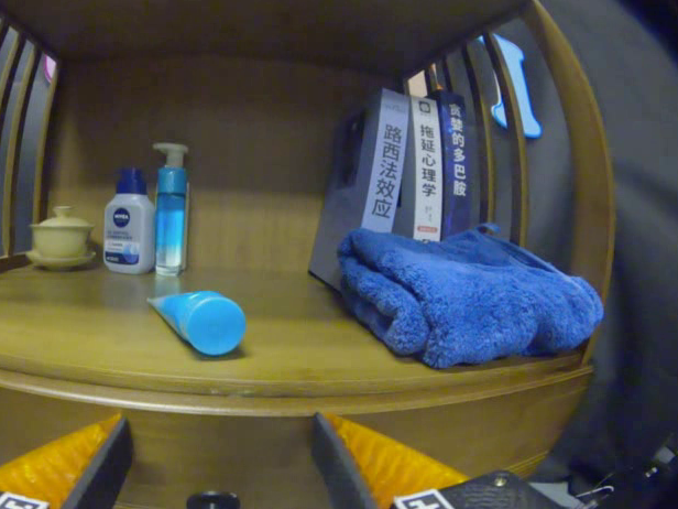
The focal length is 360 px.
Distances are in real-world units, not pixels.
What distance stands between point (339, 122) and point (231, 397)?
1.599 ft

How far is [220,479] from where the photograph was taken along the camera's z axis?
13.0 centimetres

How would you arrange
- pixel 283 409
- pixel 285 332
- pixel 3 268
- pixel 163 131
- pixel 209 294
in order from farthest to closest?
1. pixel 163 131
2. pixel 3 268
3. pixel 285 332
4. pixel 209 294
5. pixel 283 409

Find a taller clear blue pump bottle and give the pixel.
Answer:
(171, 210)

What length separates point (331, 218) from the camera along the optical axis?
464mm

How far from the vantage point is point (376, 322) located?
9.07 inches

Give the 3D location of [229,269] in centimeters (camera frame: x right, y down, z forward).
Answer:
(-14.9, 2.3, 47.6)

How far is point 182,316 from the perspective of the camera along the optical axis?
16.4 centimetres

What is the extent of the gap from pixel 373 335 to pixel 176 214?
28.5 centimetres

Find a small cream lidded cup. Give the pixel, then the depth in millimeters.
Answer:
[62,236], 324 millimeters

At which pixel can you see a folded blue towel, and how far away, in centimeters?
[467, 299], 18.7 centimeters

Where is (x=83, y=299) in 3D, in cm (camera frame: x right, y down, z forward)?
(-20.1, 3.9, 23.2)

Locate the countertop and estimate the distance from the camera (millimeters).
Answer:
(43, 326), 158 millimeters

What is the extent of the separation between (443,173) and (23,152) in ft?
1.726

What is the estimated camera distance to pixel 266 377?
0.153 meters

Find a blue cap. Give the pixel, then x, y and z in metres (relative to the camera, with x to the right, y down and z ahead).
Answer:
[131,183], at (-0.232, -0.101, 0.359)

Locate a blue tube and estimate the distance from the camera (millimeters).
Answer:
(203, 318), 161 millimeters

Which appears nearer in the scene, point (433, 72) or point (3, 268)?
point (3, 268)

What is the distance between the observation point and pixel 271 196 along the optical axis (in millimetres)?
497

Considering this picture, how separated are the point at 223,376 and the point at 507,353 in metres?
0.164

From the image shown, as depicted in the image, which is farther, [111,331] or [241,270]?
[241,270]

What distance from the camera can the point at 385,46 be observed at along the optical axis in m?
0.431

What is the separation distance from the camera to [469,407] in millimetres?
171
